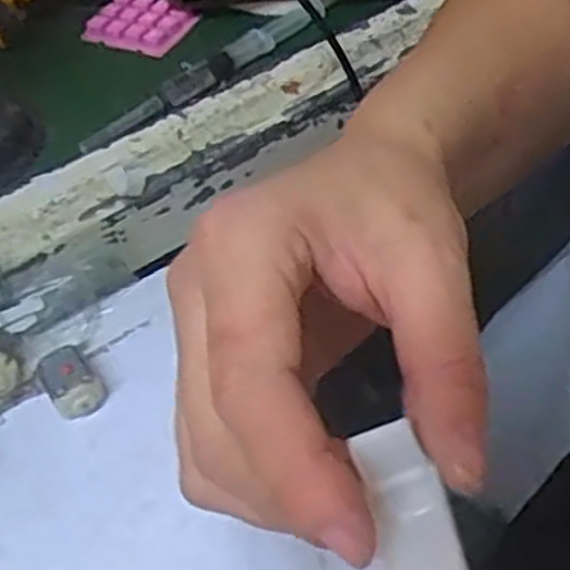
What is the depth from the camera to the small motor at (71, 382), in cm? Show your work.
Edges: (50, 352), (94, 413)
Real span across the line of sight ≈ 3.0 cm
Span in pixels = √((94 - 50)² + (413 - 352)²) = 75 px
Focal length ≈ 890 px
Depth = focal length × real span / span in pixels = 890 × 3.0 / 75 = 35.6 cm
